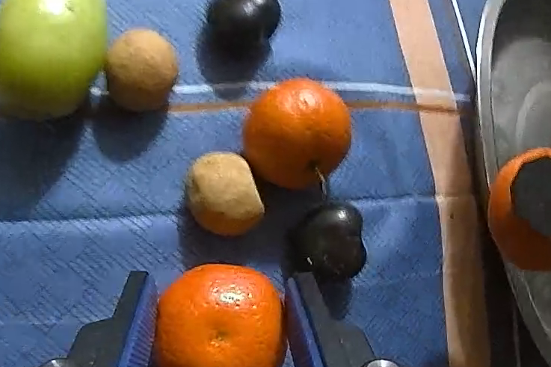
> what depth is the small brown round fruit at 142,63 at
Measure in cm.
13.8
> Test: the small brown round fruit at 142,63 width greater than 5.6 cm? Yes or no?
No.
